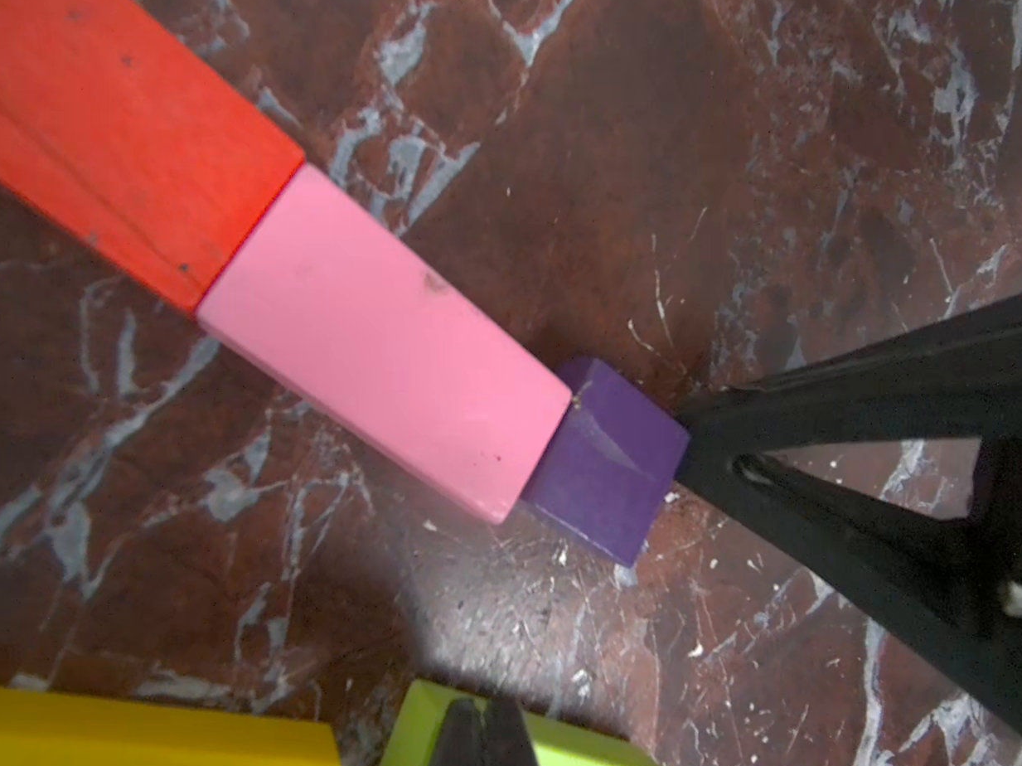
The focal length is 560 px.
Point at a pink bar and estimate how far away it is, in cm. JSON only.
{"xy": [382, 363], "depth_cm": 9.2}
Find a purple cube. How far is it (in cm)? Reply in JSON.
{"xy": [609, 467], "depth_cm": 11.1}
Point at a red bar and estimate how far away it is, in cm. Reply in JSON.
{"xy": [21, 98], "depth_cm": 7.2}
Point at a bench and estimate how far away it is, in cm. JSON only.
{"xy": [724, 133], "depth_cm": 14.3}
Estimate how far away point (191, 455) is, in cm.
9.4
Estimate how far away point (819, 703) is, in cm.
16.1
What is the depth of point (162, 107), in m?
0.079
